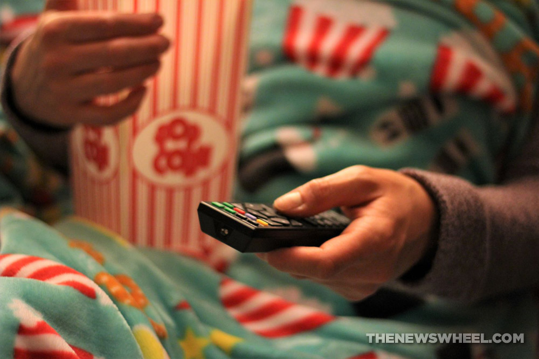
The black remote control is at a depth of 18.5 inches.
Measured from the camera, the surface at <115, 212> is 26.1 inches away.
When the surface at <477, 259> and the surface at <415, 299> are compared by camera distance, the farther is the surface at <415, 299>.
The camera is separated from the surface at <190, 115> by 25.0 inches.
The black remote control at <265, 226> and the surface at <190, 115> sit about 7.8 inches from each other.
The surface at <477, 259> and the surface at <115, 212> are 12.7 inches apart.
